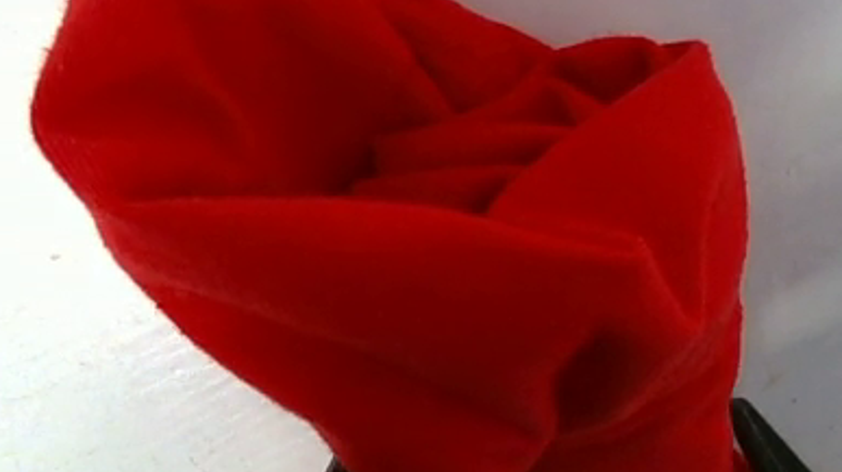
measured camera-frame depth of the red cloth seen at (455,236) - 97 mm.
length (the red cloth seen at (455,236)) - 119 mm.
